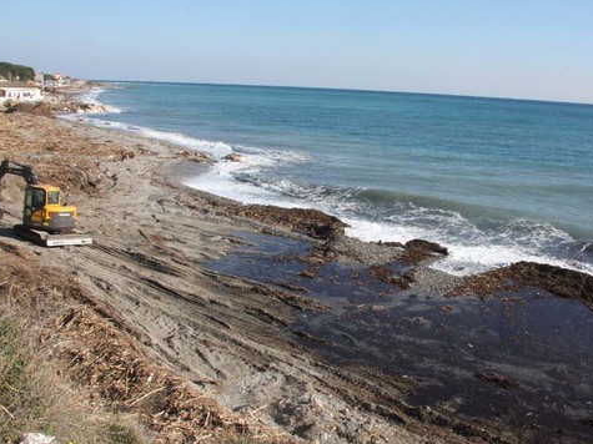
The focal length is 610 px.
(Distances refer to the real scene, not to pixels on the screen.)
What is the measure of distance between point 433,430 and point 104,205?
63.5 feet

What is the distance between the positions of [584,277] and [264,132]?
51072 mm

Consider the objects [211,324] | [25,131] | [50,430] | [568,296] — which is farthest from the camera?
[25,131]

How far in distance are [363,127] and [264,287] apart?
63.8 meters

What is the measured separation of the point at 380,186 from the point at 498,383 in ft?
74.0

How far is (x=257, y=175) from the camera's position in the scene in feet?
123

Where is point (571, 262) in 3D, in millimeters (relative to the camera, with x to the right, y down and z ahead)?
(10058, 1482, 21588)

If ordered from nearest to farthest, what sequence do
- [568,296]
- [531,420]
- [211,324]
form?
[531,420], [211,324], [568,296]

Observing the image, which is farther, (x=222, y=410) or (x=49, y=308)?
(x=49, y=308)

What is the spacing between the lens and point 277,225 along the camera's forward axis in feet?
81.2

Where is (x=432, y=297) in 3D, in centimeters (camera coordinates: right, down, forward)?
(399, 222, 1754)

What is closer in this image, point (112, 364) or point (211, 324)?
point (112, 364)

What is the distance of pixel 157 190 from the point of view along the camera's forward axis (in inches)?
1191

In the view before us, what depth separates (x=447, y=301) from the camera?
17307 millimetres

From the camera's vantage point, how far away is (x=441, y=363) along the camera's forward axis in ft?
44.7

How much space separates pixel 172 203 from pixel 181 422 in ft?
63.6

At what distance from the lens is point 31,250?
1846cm

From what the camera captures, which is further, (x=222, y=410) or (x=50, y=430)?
(x=222, y=410)

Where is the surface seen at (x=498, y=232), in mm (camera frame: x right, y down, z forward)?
(8659, 451, 25474)

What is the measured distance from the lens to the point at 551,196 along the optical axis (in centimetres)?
3390

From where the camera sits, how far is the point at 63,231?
19.2 metres

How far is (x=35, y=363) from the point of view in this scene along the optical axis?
7.29 metres

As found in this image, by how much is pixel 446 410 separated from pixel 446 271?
28.7ft
